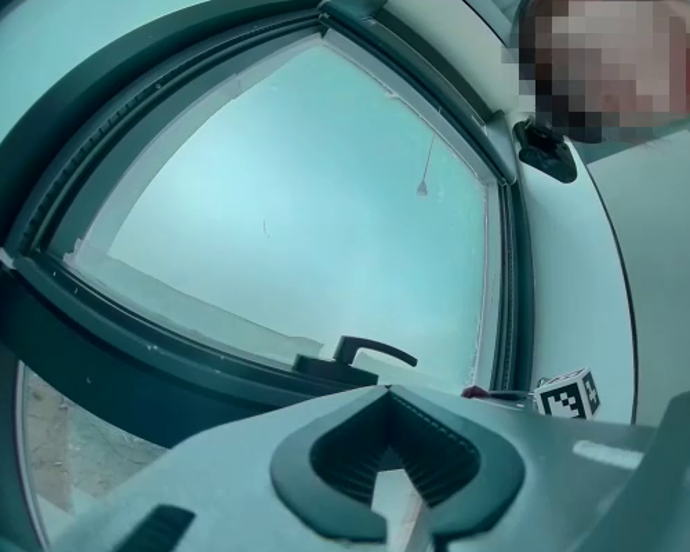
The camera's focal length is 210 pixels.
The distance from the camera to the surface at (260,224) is 0.284 metres.
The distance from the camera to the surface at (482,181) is 0.628 metres.
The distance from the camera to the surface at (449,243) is 0.464 metres.
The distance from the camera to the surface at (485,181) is 0.624 metres.
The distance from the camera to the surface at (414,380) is 0.342 metres.
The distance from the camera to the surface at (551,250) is 0.427 metres.
